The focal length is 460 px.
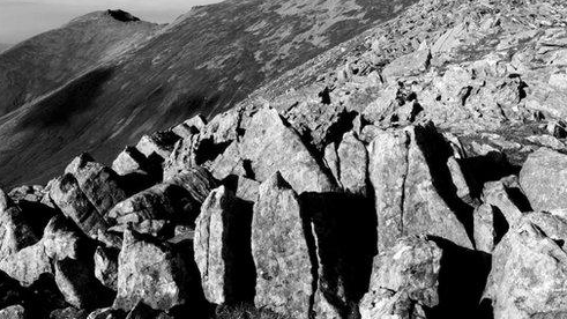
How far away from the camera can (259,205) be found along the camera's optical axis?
645 inches

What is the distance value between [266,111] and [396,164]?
808 centimetres

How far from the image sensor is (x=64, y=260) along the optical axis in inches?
659

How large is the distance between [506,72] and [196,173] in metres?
23.7

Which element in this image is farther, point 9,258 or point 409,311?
point 9,258

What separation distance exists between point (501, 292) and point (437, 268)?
1764mm

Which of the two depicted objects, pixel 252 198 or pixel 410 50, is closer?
pixel 252 198

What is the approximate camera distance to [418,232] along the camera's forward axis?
16.5 metres

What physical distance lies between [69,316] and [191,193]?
794 centimetres

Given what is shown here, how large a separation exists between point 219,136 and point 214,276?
14574mm

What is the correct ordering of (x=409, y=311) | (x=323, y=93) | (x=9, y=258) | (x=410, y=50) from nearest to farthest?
(x=409, y=311)
(x=9, y=258)
(x=323, y=93)
(x=410, y=50)

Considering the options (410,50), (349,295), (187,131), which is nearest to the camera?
(349,295)

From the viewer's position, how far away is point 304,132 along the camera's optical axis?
24243 mm

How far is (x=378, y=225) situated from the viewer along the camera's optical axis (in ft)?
57.3

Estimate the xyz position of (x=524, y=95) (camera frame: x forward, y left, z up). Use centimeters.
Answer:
(2861, -1467, 404)

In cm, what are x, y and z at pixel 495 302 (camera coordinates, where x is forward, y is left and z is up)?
(1380, -594, -392)

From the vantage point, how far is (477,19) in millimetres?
49124

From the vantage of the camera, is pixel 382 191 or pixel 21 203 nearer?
pixel 382 191

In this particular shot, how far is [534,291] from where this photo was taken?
13.0 meters

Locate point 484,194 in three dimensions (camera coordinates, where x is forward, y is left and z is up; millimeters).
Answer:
(17886, -7474, -1220)

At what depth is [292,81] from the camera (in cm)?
7169

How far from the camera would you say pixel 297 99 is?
46428 mm

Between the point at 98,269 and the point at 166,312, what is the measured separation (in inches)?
143
